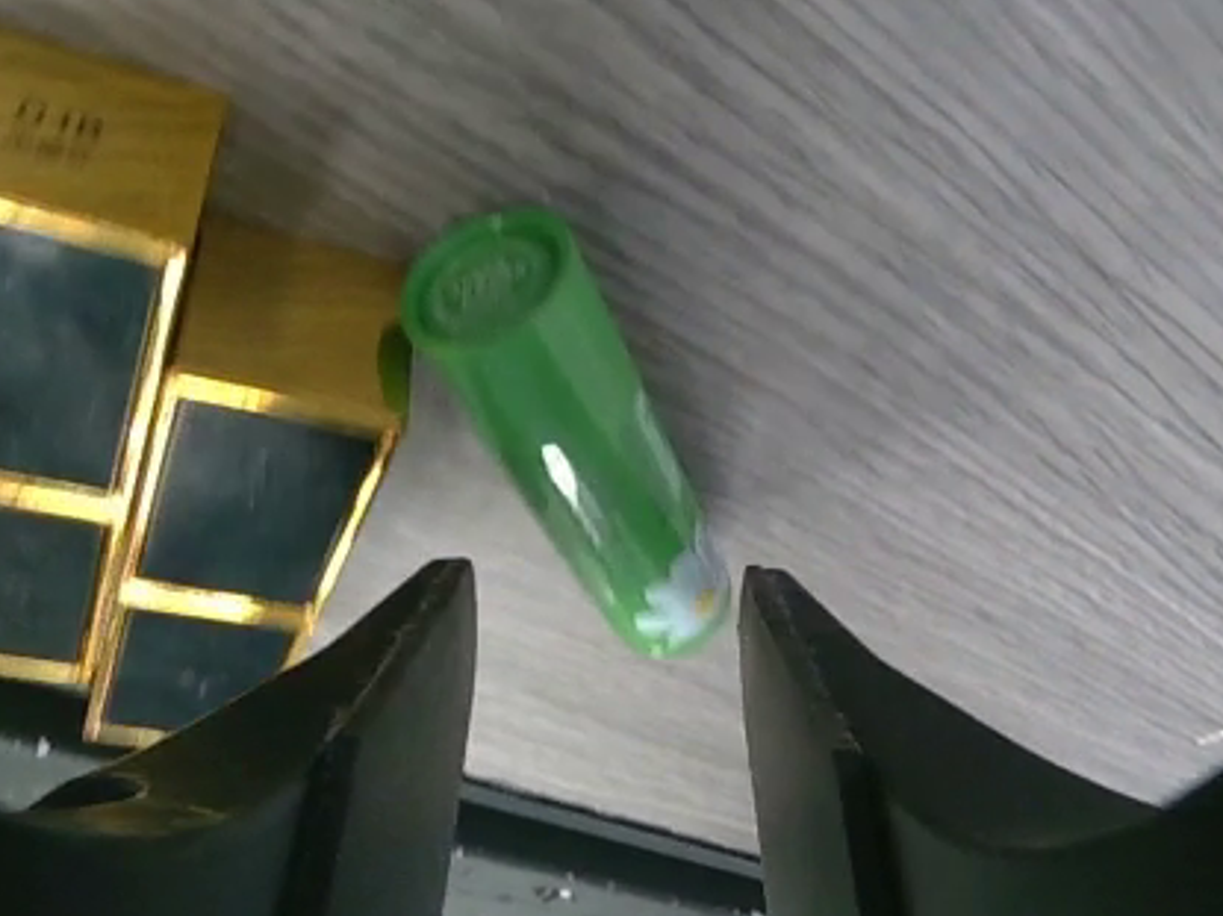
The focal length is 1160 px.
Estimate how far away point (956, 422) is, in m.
0.15
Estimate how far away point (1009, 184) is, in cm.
12.3
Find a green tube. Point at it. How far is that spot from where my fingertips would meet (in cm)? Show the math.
Where the fingertips would meet: pixel (601, 586), depth: about 14.9 cm
Green tube: pixel (561, 440), depth: about 12.1 cm
Forward = object depth - fingertip depth = 12.1 - 14.9 = -2.8 cm
Right of the fingertips: about -0.4 cm
Down from the fingertips: about -1.9 cm
Total distance = sqrt(forward^2 + right^2 + down^2) = sqrt((-2.8)^2 + (-0.4)^2 + (-1.9)^2) = 3.4 cm
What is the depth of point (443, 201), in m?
0.12
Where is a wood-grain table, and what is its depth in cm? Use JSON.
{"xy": [1091, 184], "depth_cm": 12.3}
